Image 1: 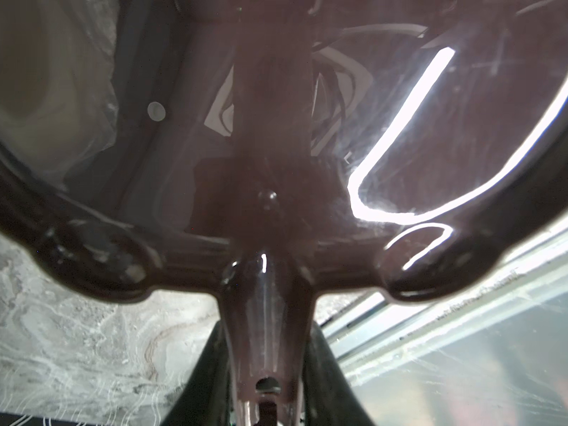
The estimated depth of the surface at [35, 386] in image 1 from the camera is 267 mm.
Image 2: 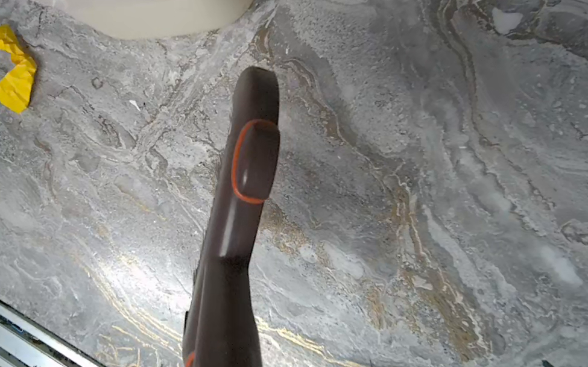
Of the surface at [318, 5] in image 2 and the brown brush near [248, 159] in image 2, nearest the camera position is the brown brush near [248, 159] in image 2.
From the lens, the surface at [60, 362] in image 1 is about 224 mm away.
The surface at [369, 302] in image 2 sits 353 mm from the camera.
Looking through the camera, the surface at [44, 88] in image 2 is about 404 mm away.
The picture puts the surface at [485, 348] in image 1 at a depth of 195 mm.
